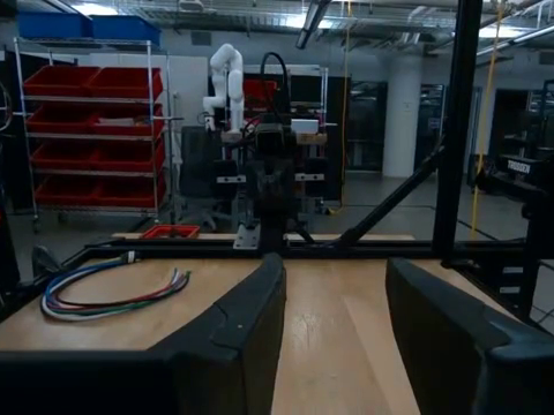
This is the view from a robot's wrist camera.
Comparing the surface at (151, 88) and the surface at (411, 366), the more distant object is the surface at (151, 88).
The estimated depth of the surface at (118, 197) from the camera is 3.64 m.
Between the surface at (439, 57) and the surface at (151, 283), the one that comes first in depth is the surface at (151, 283).
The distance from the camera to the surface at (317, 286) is 0.63 m.
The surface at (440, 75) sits 5.32 m from the camera.
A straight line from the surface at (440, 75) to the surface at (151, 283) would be 5.74 m long.
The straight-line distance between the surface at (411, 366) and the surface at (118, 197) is 3.86 m.
